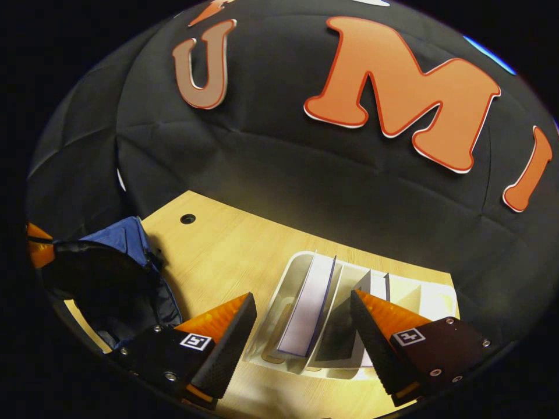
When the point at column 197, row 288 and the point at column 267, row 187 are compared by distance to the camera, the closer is the point at column 197, row 288.
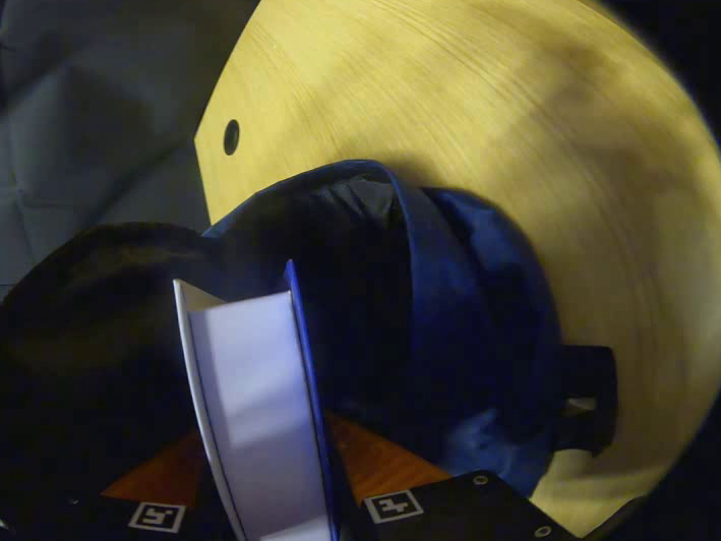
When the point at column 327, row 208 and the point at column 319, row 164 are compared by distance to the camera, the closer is the point at column 327, row 208.
